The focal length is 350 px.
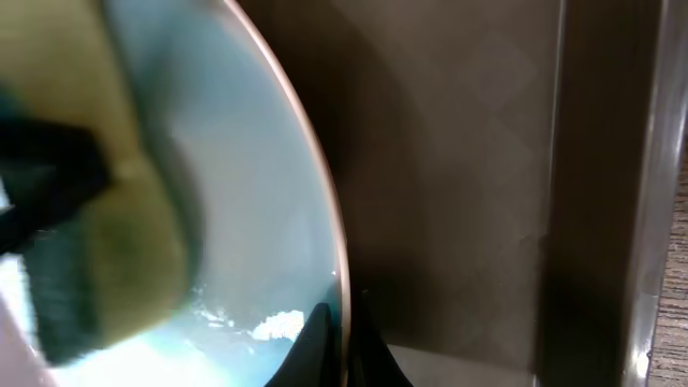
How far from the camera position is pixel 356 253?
3.67 inches

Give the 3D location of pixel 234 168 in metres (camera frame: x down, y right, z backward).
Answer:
(-0.007, -0.030, -0.097)

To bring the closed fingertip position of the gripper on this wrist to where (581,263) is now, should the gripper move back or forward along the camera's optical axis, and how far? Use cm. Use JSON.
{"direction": "back", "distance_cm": 2.0}

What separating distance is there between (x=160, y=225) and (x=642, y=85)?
12.5 cm

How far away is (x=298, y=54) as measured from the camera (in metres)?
0.087

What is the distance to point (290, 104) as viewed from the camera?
87mm

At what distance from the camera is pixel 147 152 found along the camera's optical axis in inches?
4.16

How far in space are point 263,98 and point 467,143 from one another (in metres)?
0.051

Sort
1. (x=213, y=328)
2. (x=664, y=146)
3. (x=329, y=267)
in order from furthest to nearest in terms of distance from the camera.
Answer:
(x=213, y=328)
(x=329, y=267)
(x=664, y=146)

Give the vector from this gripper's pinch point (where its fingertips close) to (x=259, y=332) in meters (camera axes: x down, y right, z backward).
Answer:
(0.009, -0.025, -0.014)

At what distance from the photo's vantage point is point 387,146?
0.277 feet

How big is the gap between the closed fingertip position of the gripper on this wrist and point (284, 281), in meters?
0.019

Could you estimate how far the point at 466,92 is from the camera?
76 millimetres

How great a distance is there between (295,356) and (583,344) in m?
0.065

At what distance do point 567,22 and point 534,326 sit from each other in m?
0.067

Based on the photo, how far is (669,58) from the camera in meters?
0.060

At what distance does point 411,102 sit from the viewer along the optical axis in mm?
80

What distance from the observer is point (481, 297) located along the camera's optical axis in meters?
0.085

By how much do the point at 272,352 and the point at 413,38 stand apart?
0.320 ft

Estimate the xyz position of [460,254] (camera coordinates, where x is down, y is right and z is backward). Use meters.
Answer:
(0.015, 0.029, -0.084)

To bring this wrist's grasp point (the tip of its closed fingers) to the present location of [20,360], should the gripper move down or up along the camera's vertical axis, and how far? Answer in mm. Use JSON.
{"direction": "down", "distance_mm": 38}

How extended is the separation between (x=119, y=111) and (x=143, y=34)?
0.023 m

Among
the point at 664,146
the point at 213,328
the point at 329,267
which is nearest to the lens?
the point at 664,146

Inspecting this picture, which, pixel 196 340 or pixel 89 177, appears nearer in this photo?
pixel 89 177

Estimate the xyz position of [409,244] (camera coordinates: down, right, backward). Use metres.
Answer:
(0.013, 0.017, -0.088)

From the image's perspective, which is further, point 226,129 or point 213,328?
point 213,328

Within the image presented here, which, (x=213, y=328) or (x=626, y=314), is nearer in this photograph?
(x=626, y=314)
